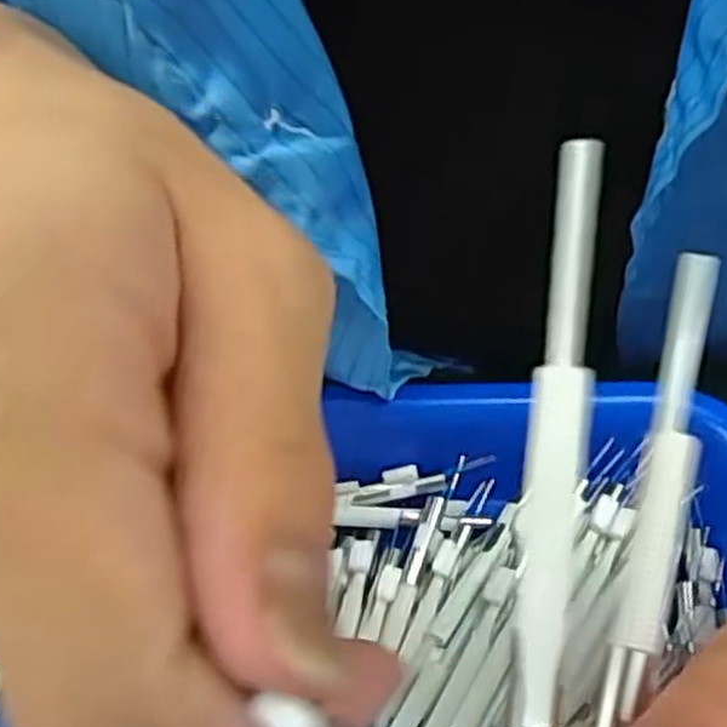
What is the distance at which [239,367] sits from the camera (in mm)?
115

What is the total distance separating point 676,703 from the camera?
0.248 ft

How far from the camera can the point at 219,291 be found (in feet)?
0.396

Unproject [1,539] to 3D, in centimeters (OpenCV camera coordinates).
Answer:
(-3.7, 1.9, 9.2)

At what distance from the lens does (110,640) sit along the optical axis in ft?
0.296

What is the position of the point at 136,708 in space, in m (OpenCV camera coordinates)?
(-0.023, 0.036, 0.089)

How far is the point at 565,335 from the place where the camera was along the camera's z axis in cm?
8.7

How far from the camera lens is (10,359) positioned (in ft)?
0.319

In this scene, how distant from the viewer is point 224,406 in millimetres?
112

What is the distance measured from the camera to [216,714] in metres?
0.092

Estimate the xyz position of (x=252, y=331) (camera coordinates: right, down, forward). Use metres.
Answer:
(-0.014, -0.003, 0.119)

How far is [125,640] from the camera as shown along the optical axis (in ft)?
0.297
